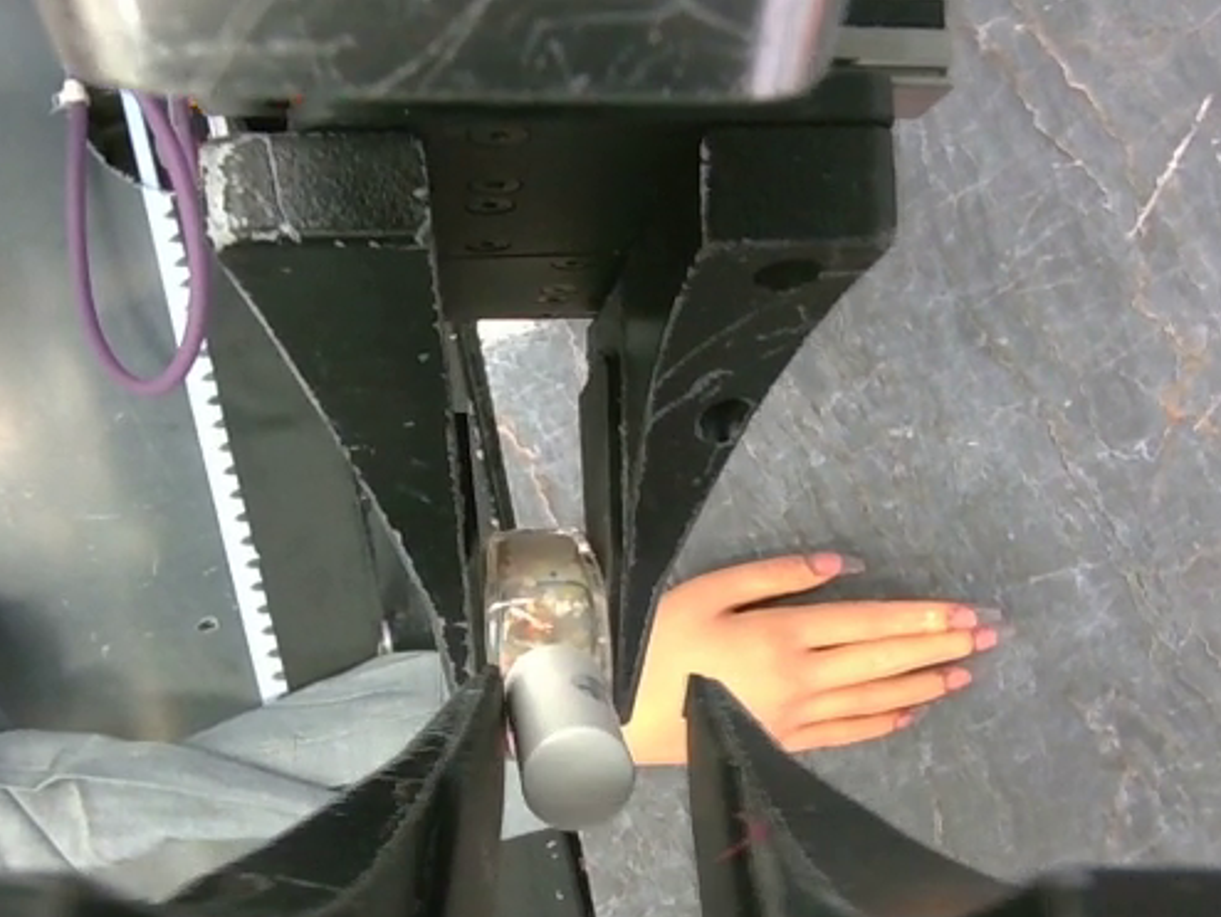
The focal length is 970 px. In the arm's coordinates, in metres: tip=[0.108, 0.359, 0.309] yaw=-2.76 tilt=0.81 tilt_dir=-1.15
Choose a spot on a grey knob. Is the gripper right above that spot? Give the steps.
Grey knob: pixel (577, 767)
Spot straight below the gripper: (595, 700)
Gap right in the picture ≈ -0.002 m
Gap up in the picture ≈ -0.006 m
Picture right, in the arm's axes = (cos(yaw), sin(yaw)) = (cos(-2.76), sin(-2.76)) = (-0.928, -0.372)
Picture up, in the arm's axes = (-sin(yaw), cos(yaw)) = (0.372, -0.928)
Move = gap right × picture right + gap up × picture up = -0.002 × (-0.928, -0.372) + (-0.006) × (0.372, -0.928) = (0.000, 0.006) m
Goal = tip + move = (0.108, 0.359) + (0.000, 0.006) = (0.108, 0.365) m
Length of the move = √(0.000² + 0.006²) = 0.006 m
Lined up (within 0.02 m)? 0.006 < 0.02, so yes
